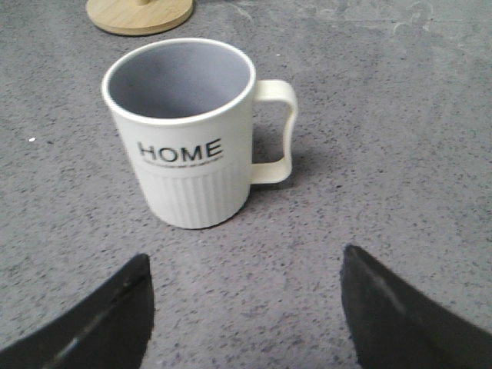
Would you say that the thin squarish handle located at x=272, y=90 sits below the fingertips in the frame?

no

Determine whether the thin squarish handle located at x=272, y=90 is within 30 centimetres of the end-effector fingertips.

yes

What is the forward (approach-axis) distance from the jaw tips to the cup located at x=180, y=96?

about 16.2 centimetres

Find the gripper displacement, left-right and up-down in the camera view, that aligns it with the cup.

4.7 centimetres left and 3.1 centimetres up

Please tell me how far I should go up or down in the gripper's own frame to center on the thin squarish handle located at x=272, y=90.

4.1 centimetres up

